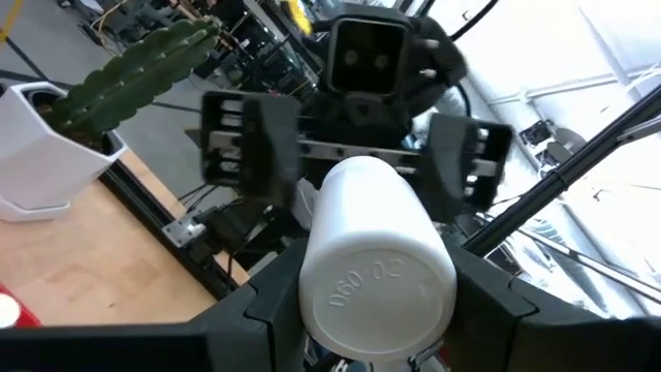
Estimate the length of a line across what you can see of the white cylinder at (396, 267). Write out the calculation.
True size ≈ 3.6 cm
Endpoints: (307, 248), (455, 281)
Size in the image = sqrt((455 - 307)^2 + (281 - 248)^2) = 152 px
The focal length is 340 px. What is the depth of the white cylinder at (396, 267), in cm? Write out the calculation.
Distance from the camera = focal length * true size / size in the image = 340 * 3.6 / 152 = 8.1 cm
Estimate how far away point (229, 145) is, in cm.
19.8
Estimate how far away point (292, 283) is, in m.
0.075
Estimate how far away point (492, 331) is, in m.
0.066
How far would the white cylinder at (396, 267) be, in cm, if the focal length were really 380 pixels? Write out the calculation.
Distance from the camera = focal length * true size / size in the image = 380 * 3.6 / 152 = 9.0 cm
